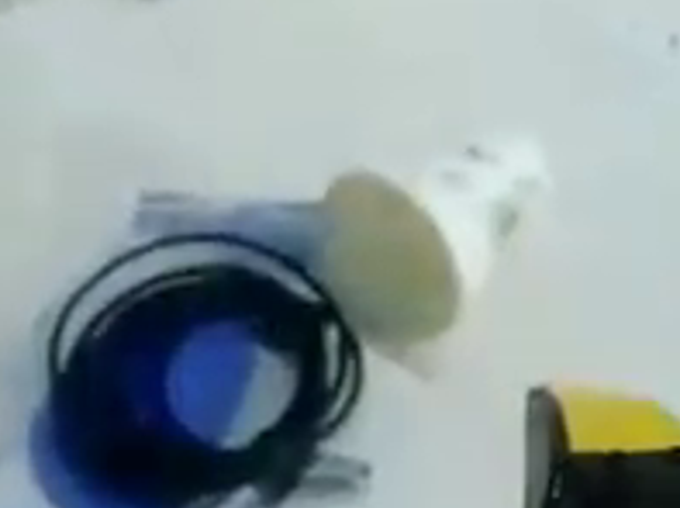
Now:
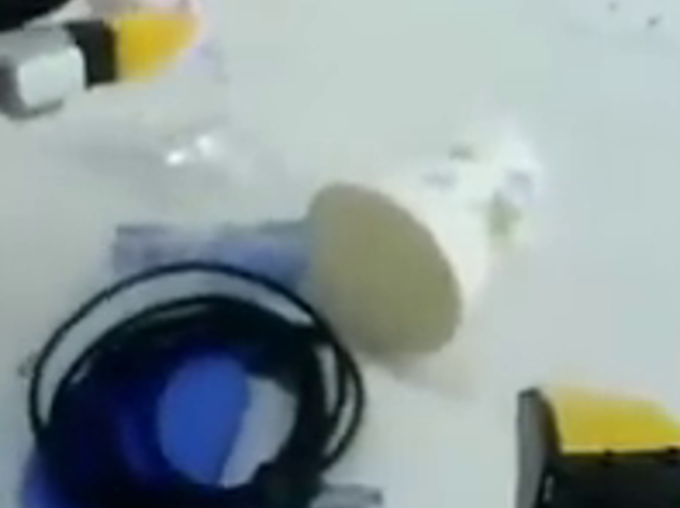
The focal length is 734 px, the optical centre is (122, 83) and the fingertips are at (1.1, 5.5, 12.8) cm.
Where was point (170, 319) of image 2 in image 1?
[186, 285]
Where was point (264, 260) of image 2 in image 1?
[279, 237]
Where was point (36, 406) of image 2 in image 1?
[54, 358]
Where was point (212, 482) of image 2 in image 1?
[214, 442]
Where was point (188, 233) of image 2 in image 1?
[208, 204]
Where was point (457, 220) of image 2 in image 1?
[466, 217]
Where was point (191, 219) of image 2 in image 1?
[213, 192]
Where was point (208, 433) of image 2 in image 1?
[215, 397]
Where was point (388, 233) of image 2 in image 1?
[398, 223]
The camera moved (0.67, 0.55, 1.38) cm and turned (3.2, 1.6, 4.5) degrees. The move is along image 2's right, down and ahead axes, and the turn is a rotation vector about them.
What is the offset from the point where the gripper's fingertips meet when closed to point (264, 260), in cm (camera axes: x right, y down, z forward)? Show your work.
Match in image 1: (279, 237)
Lens distortion: small
With the camera's turn undone = (279, 237) rotated by (-3.2, -1.6, -4.5) degrees = (273, 267)
Parallax in x = 273 - 264 = 9 px, too small to triangulate
Depth: about 28.6 cm
Right of the camera: about 5.7 cm
Down from the camera: about 7.2 cm
From the fingertips = (right, down, depth) - fingertips = (5.7, 7.2, 28.6) - (1.1, 5.5, 12.8) = (4.6, 1.7, 15.8) cm
Would the fingertips close on that exact spot? no
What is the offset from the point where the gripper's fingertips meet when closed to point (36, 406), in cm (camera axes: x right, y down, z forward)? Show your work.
Match in image 1: (54, 358)
Lens distortion: too large to triangulate
Depth: about 25.3 cm
Right of the camera: about -3.2 cm
Down from the camera: about 12.0 cm
From the fingertips = (right, down, depth) - fingertips = (-3.2, 12.0, 25.3) - (1.1, 5.5, 12.8) = (-4.3, 6.5, 12.5) cm
Would the fingertips close on that exact spot? no
